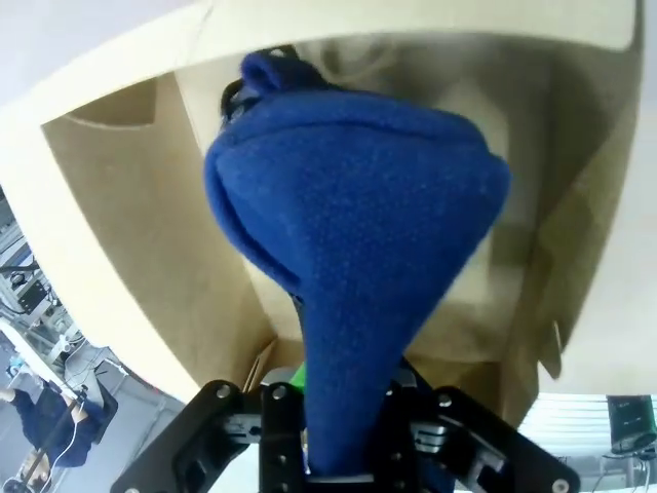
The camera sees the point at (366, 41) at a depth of 5.3 in.
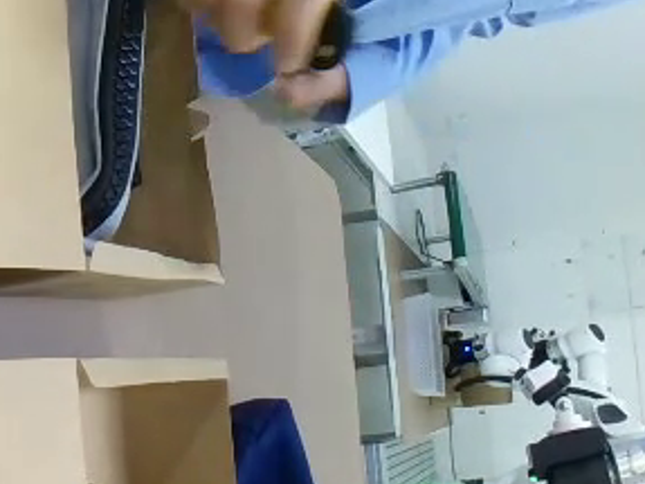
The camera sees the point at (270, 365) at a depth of 34.0 in.
